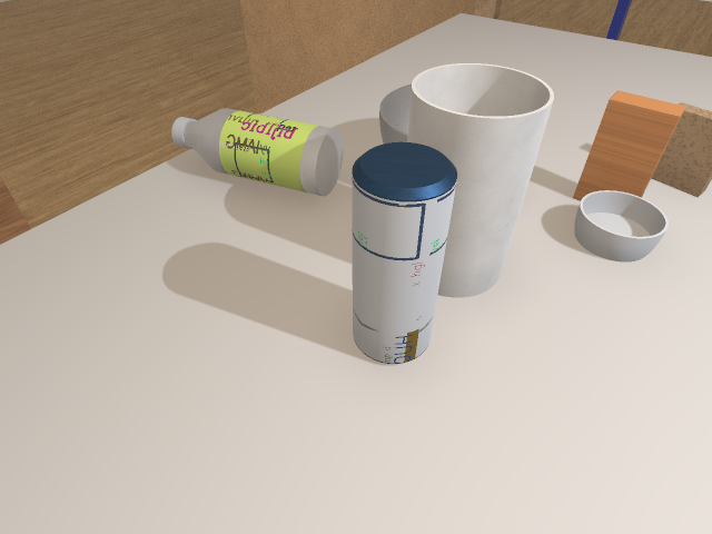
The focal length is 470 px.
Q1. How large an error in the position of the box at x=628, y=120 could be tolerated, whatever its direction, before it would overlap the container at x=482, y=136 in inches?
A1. 5

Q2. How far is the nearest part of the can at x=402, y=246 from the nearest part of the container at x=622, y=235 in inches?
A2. 6

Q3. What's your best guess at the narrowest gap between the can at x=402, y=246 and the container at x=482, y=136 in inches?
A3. 1

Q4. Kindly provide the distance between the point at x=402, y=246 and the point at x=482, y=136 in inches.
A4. 3

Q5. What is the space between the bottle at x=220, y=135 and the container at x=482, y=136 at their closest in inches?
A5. 4

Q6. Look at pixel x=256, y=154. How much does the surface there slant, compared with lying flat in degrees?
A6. 68

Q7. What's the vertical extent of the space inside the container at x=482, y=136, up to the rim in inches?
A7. 5

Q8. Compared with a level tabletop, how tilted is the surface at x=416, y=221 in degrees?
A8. 90

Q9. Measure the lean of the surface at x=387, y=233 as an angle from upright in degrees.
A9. 0

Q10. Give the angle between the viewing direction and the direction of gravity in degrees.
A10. 48

